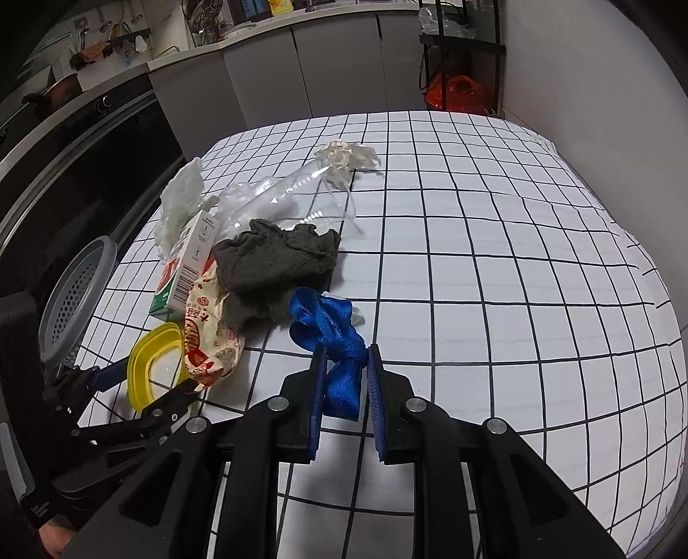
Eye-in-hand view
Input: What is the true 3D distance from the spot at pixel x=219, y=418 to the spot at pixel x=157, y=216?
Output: They're about 14.9 in apart.
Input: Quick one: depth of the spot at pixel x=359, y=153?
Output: Close to 10.5 in.
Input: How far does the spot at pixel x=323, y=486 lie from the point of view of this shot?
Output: The depth is 4.8 in.
